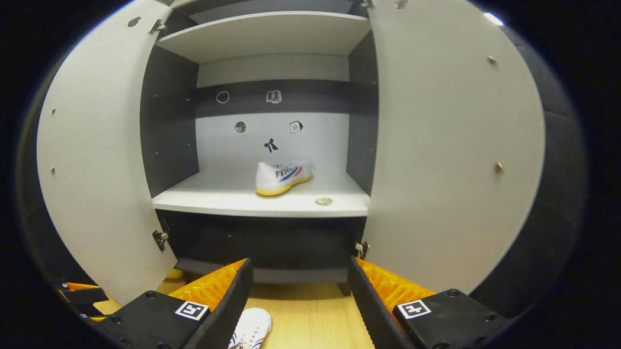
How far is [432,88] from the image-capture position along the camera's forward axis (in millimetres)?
157

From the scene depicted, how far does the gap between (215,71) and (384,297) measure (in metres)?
0.697

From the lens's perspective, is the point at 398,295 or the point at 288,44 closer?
the point at 398,295

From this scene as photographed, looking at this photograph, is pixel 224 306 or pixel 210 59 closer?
pixel 224 306

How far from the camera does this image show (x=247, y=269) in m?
0.122

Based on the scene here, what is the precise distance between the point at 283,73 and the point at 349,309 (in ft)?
2.573

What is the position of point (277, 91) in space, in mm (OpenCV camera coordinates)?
(-95, -286, 514)

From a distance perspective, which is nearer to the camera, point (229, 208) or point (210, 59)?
point (229, 208)

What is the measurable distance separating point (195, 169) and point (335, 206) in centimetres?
47.0

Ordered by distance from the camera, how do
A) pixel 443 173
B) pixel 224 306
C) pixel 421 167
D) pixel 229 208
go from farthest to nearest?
pixel 229 208 > pixel 421 167 > pixel 443 173 > pixel 224 306

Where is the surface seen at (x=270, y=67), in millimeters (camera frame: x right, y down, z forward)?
(-117, -380, 487)

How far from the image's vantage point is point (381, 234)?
0.292 m

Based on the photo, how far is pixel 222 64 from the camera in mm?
463

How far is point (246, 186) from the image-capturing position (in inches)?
16.93

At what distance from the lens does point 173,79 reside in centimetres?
33.4

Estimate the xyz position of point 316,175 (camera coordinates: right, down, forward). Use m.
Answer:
(0.017, 0.004, 0.549)

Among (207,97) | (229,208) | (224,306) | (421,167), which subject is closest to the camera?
(224,306)

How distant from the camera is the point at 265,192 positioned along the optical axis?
0.367 meters

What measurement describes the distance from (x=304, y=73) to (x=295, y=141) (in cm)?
24.7

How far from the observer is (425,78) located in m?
0.165

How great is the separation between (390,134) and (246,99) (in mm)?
442

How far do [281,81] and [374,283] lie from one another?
1.922 feet

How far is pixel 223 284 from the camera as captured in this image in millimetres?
91
